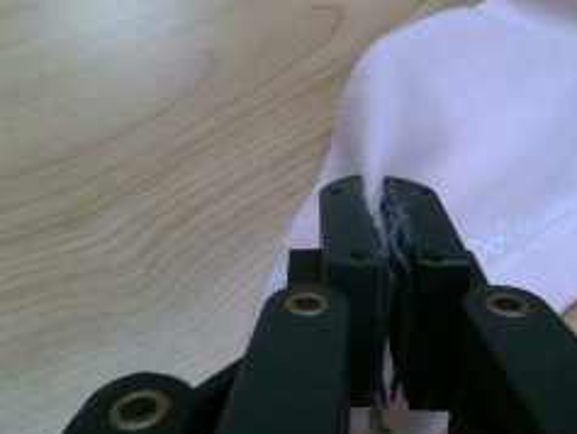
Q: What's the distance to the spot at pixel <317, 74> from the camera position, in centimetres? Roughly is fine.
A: 15 cm.
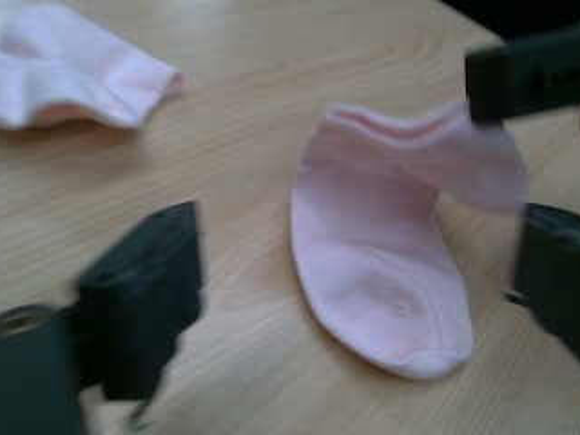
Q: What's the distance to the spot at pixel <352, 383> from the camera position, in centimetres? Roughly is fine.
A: 14 cm.
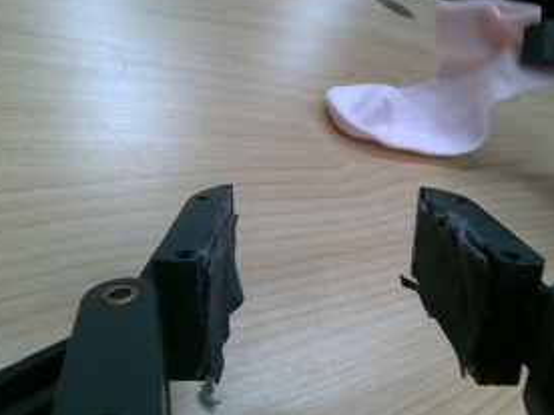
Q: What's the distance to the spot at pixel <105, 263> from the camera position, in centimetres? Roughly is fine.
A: 13 cm.
